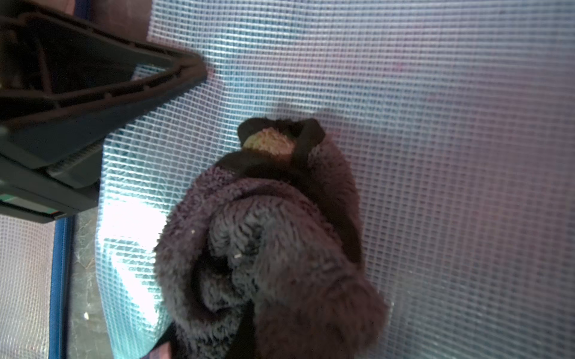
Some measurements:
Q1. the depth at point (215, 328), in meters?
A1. 0.073 meters

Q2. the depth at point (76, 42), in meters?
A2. 0.092 meters

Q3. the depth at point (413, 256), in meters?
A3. 0.090 meters

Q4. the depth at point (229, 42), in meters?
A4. 0.103 meters

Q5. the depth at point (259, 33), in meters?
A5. 0.099 meters

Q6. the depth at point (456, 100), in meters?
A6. 0.081 meters

